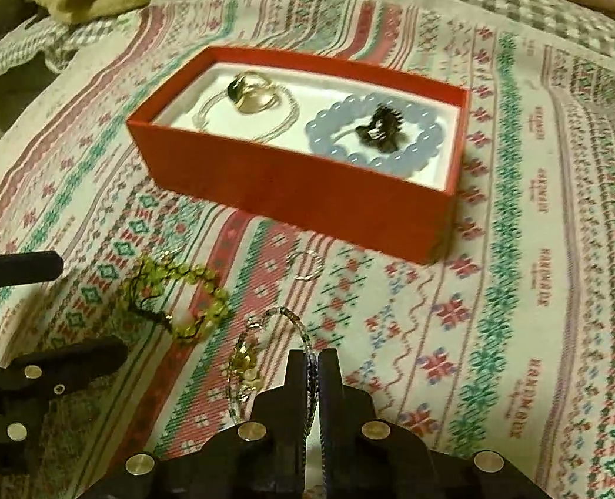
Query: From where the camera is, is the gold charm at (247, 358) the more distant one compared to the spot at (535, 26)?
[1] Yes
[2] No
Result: 2
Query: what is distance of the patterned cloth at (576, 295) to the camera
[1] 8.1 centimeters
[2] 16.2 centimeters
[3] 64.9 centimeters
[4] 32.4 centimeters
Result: 2
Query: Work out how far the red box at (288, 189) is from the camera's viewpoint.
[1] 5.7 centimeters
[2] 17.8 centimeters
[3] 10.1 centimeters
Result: 2
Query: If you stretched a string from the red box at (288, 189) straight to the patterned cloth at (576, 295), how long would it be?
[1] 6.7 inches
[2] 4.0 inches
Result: 1
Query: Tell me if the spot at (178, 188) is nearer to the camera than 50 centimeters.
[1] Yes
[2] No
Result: 1
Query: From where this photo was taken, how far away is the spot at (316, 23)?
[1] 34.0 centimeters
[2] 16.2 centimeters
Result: 1
